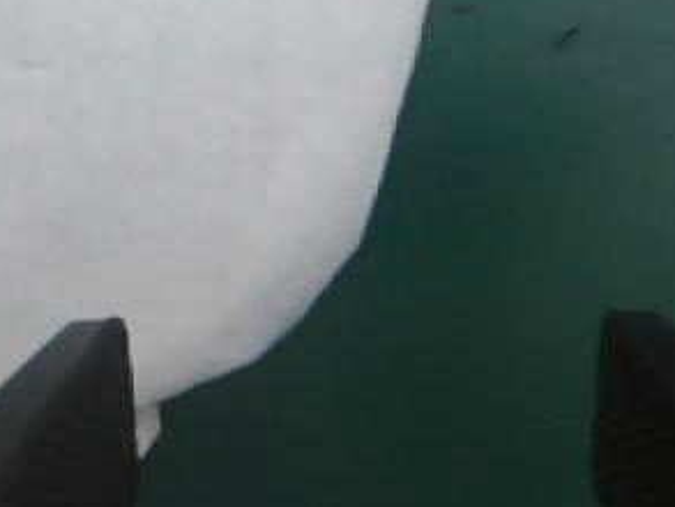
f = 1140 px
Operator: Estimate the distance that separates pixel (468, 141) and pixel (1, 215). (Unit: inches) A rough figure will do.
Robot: ~3 inches
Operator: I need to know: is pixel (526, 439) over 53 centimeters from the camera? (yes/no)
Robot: no
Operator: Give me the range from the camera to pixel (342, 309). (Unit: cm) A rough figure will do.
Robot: ~21 centimeters
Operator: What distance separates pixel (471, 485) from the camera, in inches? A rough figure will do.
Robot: ~9 inches
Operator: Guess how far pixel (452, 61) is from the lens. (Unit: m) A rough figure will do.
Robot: ~0.20 meters
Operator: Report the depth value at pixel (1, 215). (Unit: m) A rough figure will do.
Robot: ~0.20 meters
